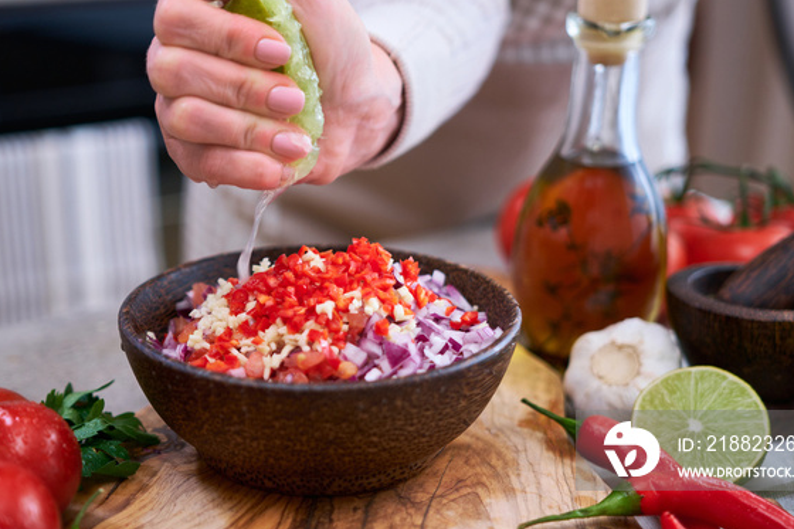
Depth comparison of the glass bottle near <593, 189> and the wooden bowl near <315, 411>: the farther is the glass bottle.
